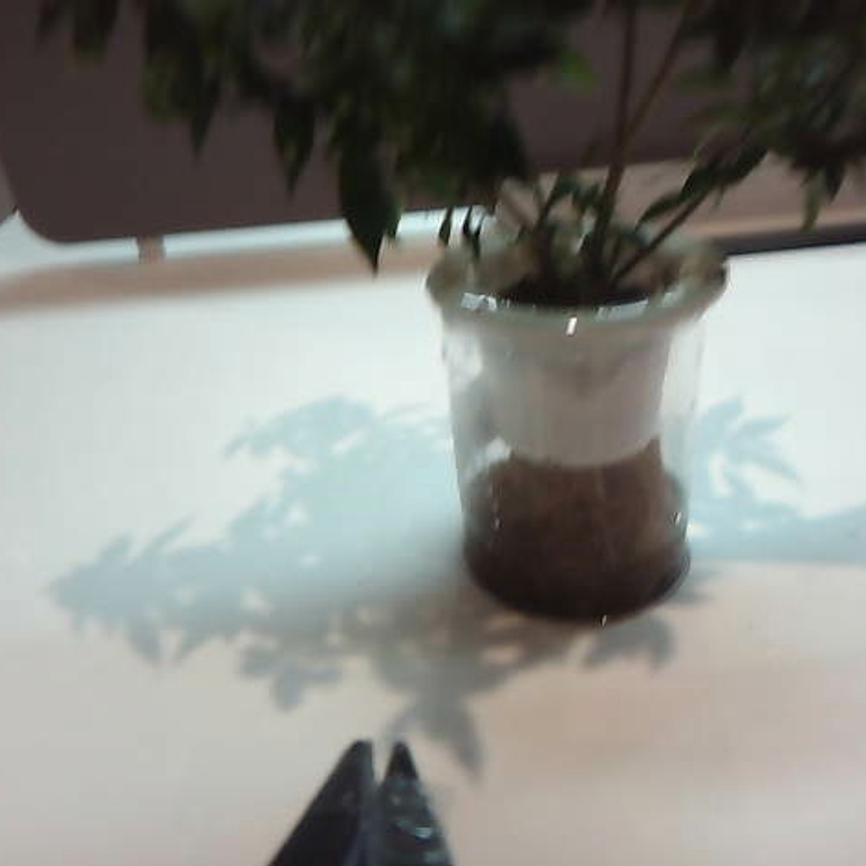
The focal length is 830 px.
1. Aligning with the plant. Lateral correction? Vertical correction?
Right: 12 centimetres, up: 5 centimetres.
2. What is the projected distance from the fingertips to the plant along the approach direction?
23 centimetres.
